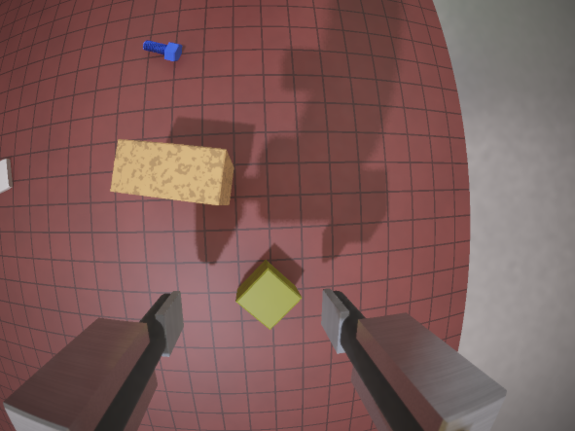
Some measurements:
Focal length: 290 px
Q: What's the depth to the cube located at [268, 295]?
A: It's 201 millimetres away.
Q: Please compute the straight-line distance between the cube located at [268, 295] and the box located at [173, 171].
A: It's about 108 millimetres.
Q: How far away from the viewer does the surface at [350, 255] sit?
A: Looks like 243 millimetres.
Q: Find the depth of the box located at [173, 171].
A: That's 145 millimetres.
Q: In terms of depth, which comes first from the camera: the bolt located at [168, 51] or the surface at [549, 207]?
A: Looks like the bolt located at [168, 51].
